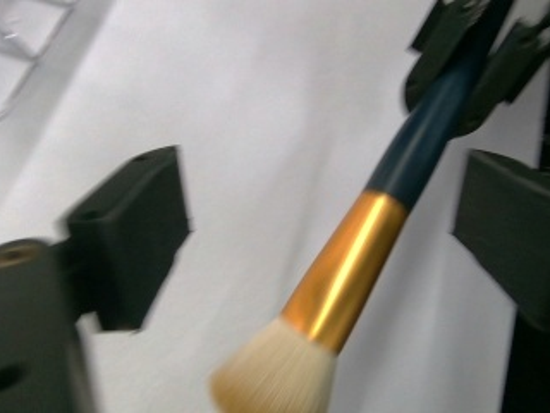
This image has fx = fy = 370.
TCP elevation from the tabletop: 82 mm.
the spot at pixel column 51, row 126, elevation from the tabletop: 0 mm.
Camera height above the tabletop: 183 mm.
